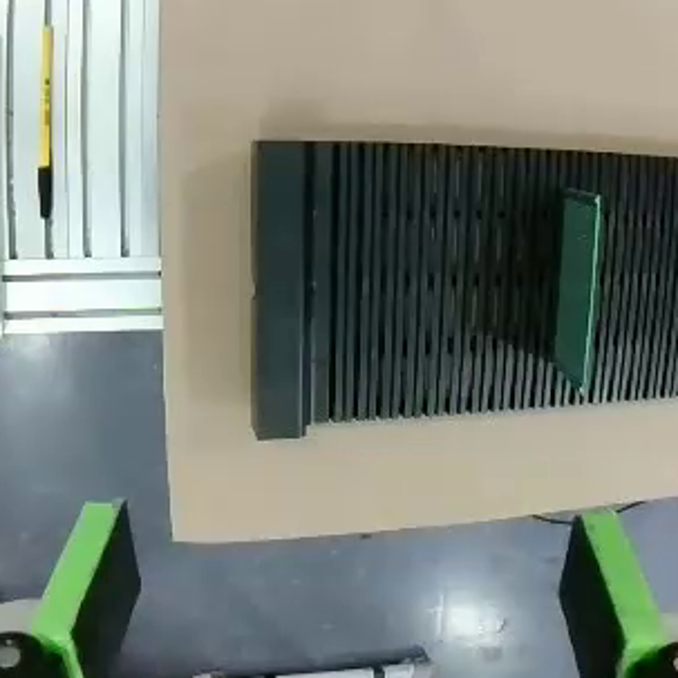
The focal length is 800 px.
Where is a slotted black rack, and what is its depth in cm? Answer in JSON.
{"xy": [403, 258], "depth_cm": 49.5}
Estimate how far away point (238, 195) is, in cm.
48.8
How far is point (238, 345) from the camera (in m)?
0.505
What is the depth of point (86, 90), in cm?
57.5
